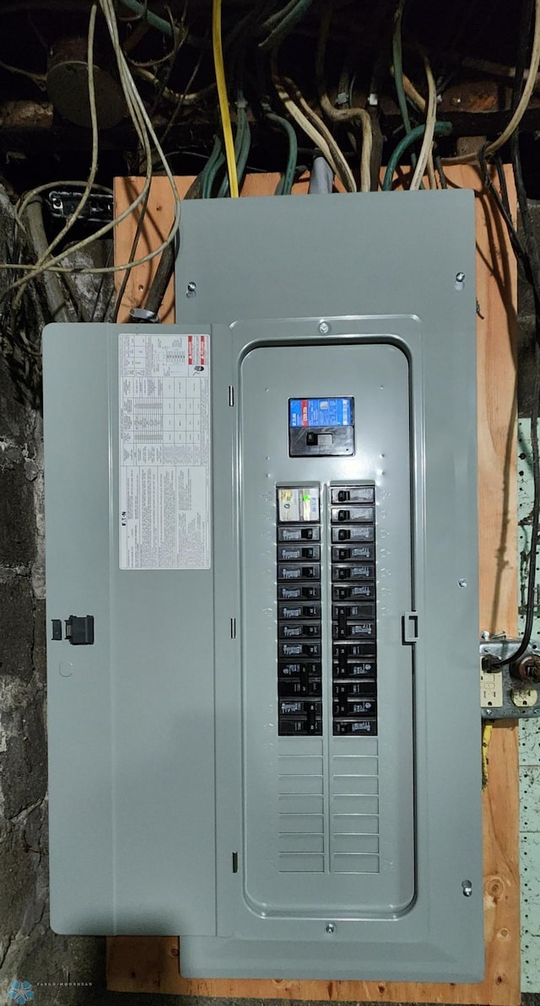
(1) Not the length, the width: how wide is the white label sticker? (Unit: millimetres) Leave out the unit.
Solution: 117
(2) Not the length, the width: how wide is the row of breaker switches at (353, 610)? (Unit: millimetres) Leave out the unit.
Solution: 56
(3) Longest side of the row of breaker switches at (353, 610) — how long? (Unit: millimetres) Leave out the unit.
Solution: 326
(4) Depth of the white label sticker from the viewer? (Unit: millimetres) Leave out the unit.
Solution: 850
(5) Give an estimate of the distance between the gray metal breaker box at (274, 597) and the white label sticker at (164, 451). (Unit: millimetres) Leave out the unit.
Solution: 242
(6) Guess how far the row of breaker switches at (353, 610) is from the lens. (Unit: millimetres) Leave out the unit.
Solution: 844
